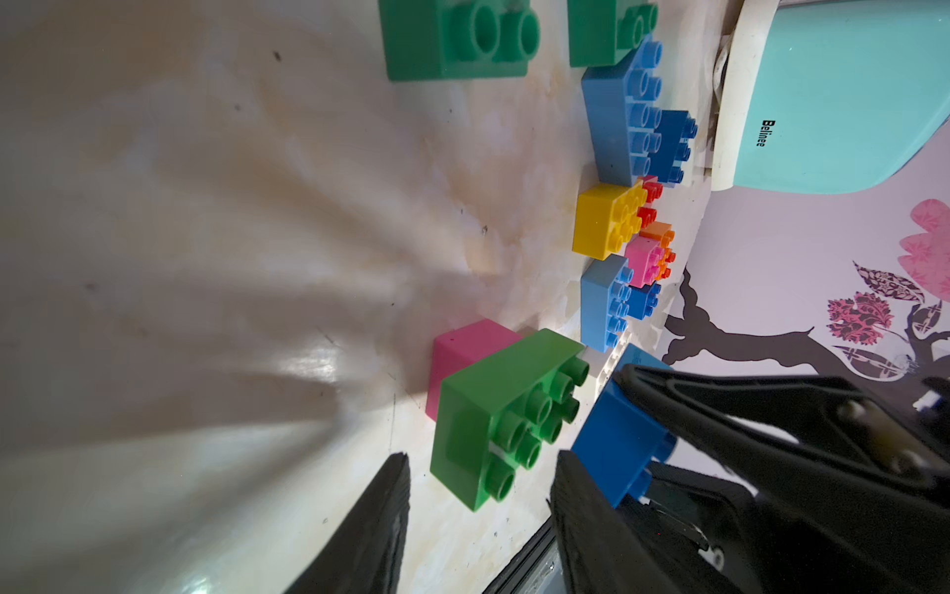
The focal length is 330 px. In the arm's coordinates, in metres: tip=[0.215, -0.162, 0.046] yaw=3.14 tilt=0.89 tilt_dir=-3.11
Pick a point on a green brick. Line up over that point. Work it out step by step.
Green brick: pixel (493, 412)
Where the gripper would land: (478, 473)
Error right in the picture ≈ 0.003 m
Error up in the picture ≈ 0.023 m
Picture right, in the arm's axes = (cos(yaw), sin(yaw)) = (cos(3.14), sin(3.14)) = (-1.000, 0.002)
Picture up, in the arm's axes = (-sin(yaw), cos(yaw)) = (-0.002, -1.000)
Move = error right * picture right + error up * picture up = 0.003 * (-1.000, 0.002) + 0.023 * (-0.002, -1.000) = (-0.003, -0.023) m
Target = tip + move = (0.215, -0.162) + (-0.003, -0.023) = (0.212, -0.185) m
Length of the move = sqrt((-0.003)^2 + (-0.023)^2) = 0.023 m
Lined up to begin with (within 0.02 m)? 0.023 >= 0.02, so no
